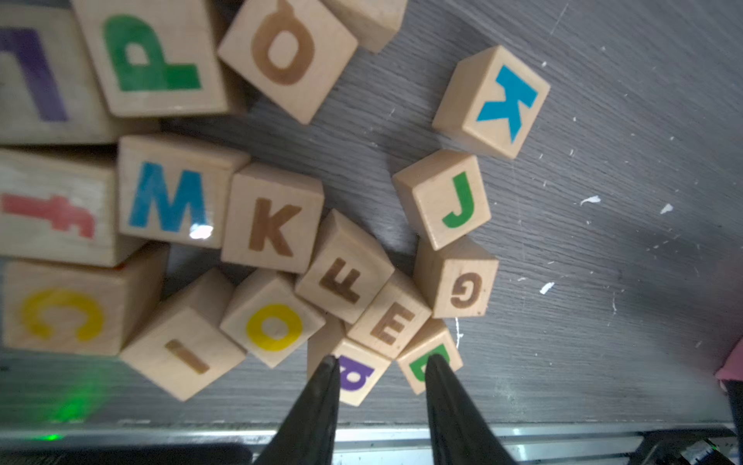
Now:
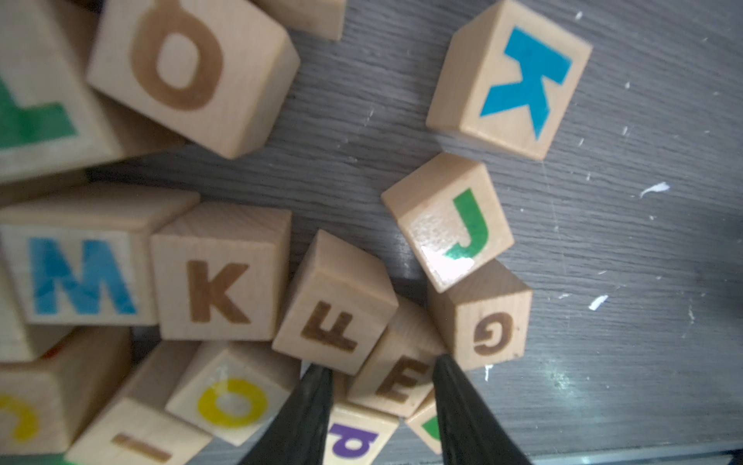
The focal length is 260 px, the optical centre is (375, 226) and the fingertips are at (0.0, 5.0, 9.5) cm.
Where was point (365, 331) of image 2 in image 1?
[367, 288]
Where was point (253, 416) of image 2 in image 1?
[287, 341]
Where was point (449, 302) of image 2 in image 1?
[439, 258]
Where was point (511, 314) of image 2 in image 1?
[481, 276]
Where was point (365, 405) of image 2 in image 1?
[362, 342]
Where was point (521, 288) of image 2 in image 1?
[491, 258]
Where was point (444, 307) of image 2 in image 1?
[432, 265]
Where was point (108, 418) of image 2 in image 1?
[167, 325]
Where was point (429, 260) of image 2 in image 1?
[430, 223]
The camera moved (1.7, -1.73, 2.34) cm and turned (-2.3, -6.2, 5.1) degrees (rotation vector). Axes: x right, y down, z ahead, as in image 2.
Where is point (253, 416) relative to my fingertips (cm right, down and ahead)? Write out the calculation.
Match in image 1: (287, 341)
Lens distortion: small
Corrected for the turn = (287, 341) rotated by (2.3, 6.2, -5.1) degrees = (328, 332)
Parallax in y = 332 - 416 = -84 px
Pixels from centre = 332 - 226 = 106 px
Depth = (focal length * move down - pixels from centre * move ahead) / parallax = (260 * (-1.73) - 106 * 2.34) / (-84) = (-449.8 - 248.04) / (-84) = -697.84 / (-84) = 8.3 cm
Right of the camera ~ -3.9 cm
Down from the camera ~ 5.7 cm
From the fingertips = (right, down, depth) - fingertips = (-3.9, 5.7, 8.3) - (0.0, 5.0, 9.5) = (-3.9, 0.7, -1.2) cm
If I closed now, would that point be between the fingertips? maybe
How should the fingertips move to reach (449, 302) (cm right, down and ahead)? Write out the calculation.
Match in image 1: (439, 258)
Lens distortion: small
Corrected for the turn = (439, 258) rotated by (2.3, 6.2, -5.1) degrees = (472, 241)
Parallax in y = 241 - 302 = -61 px
Pixels from centre = 241 - 226 = 15 px
Depth = (focal length * move down - pixels from centre * move ahead) / parallax = (260 * (-1.73) - 15 * 2.34) / (-61) = (-449.8 - 35.1) / (-61) = -484.9 / (-61) = 7.9 cm
Right of the camera = (x - centre x) * depth / focal length = (449 - 375) * 7.9 / 260 = 2.2 cm
Down from the camera = (y - centre y) * depth / focal length = (302 - 226) * 7.9 / 260 = 2.3 cm
From the fingertips = (right, down, depth) - fingertips = (2.2, 2.3, 7.9) - (0.0, 5.0, 9.5) = (2.2, -2.7, -1.6) cm
If I closed now, would that point be between the fingertips? no
